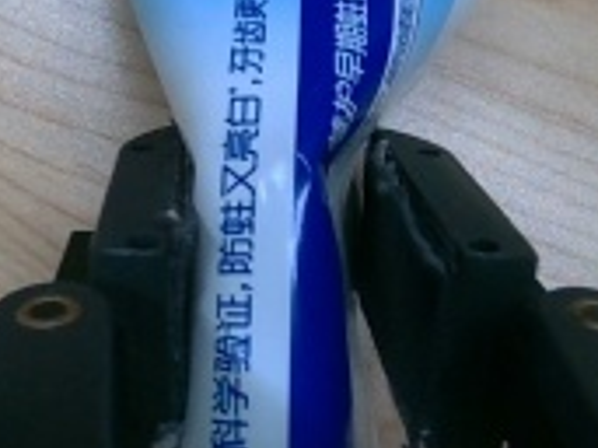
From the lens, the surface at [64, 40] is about 113 millimetres away.
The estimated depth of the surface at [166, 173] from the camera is 83 millimetres.
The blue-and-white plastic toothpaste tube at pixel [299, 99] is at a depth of 82 millimetres.
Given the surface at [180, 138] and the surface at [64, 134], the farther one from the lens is the surface at [64, 134].
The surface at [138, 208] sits 76 millimetres from the camera.
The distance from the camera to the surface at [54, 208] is 109 millimetres.
